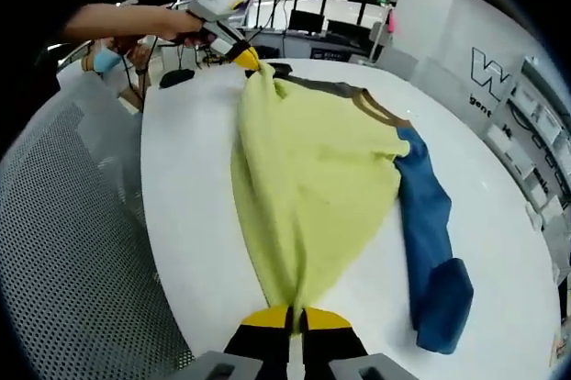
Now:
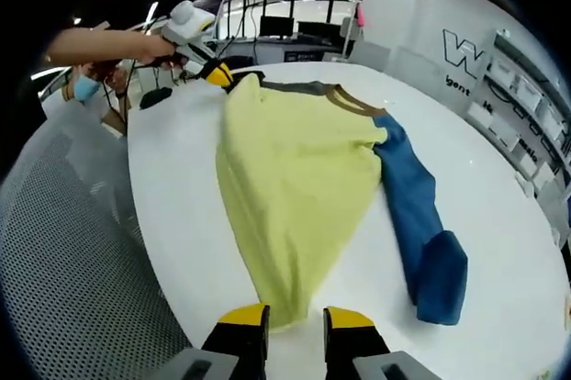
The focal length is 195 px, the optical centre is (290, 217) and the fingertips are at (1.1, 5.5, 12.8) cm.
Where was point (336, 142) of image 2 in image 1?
[357, 150]
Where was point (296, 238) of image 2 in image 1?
[308, 244]
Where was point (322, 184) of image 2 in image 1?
[340, 193]
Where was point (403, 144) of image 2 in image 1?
[424, 161]
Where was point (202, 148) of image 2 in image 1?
[219, 138]
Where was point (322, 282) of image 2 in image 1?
[327, 290]
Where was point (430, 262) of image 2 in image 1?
[436, 288]
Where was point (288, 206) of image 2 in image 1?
[303, 212]
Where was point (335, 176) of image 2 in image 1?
[354, 186]
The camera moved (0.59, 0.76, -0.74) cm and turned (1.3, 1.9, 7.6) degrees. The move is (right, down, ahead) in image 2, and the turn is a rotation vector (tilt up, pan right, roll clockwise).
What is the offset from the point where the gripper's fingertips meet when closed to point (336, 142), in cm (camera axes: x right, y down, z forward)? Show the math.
Same point in image 1: (357, 150)
Lens distortion: small
Without the rotation = (357, 150) rotated by (-1.3, -1.9, -7.6) degrees = (340, 148)
Disparity in y = 148 − 142 = 6 px, too small to triangulate
Depth by eye ≈ 21.7 cm
Right of the camera ≈ 5.5 cm
Down from the camera ≈ -9.0 cm
Offset = (right, down, depth) − fingertips = (5.5, -9.0, 21.7) − (1.1, 5.5, 12.8) = (4.4, -14.5, 8.9) cm
Between the fingers? no
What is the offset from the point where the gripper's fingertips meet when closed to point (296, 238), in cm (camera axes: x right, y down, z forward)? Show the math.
Same point in image 1: (308, 244)
Lens distortion: too large to triangulate
Depth by eye ≈ 15.3 cm
Right of the camera = (x − centre x) × depth / focal length = (296 − 290) × 15.3 / 195 = 0.5 cm
Down from the camera = (y − centre y) × depth / focal length = (238 − 217) × 15.3 / 195 = 1.6 cm
Offset = (right, down, depth) − fingertips = (0.5, 1.6, 15.3) − (1.1, 5.5, 12.8) = (-0.6, -3.9, 2.5) cm
Between the fingers? no
